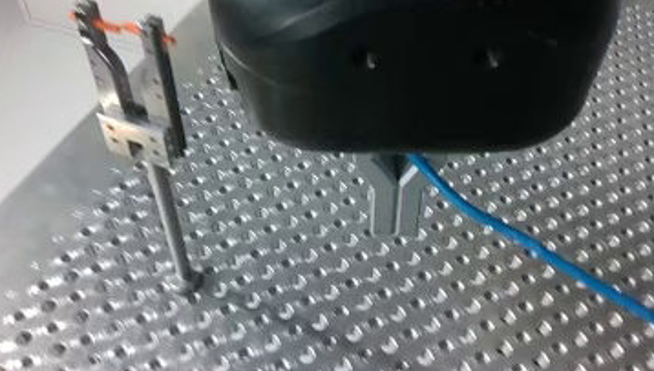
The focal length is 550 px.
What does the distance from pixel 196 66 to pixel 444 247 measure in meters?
0.254

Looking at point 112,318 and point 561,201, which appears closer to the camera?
point 112,318

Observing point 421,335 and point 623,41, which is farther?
point 623,41

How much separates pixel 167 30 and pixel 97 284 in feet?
4.256

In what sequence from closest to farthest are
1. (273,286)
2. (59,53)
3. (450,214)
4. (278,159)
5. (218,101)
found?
(273,286) → (450,214) → (278,159) → (218,101) → (59,53)

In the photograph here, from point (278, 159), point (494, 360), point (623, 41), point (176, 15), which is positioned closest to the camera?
point (494, 360)

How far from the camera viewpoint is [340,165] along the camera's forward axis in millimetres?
392

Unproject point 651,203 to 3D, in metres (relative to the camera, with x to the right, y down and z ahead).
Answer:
(0.226, 0.013, 0.379)

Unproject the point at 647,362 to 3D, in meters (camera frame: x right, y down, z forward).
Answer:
(0.177, 0.098, 0.299)

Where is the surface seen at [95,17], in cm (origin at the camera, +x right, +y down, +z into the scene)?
(-8.4, -6.1, 20.7)

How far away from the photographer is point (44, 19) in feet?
5.344

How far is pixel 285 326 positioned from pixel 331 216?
0.271 ft

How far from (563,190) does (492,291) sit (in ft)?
0.350

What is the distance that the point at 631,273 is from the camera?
1.112ft

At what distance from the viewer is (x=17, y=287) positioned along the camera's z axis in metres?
0.316

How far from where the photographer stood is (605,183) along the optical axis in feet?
1.283

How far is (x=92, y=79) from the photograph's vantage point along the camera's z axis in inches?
59.59

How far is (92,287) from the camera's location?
31.7 centimetres

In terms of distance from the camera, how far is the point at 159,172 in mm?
256

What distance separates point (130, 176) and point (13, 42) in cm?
149.0

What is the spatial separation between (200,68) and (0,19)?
60.52 inches

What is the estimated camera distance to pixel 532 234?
355 millimetres

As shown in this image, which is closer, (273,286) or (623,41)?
(273,286)
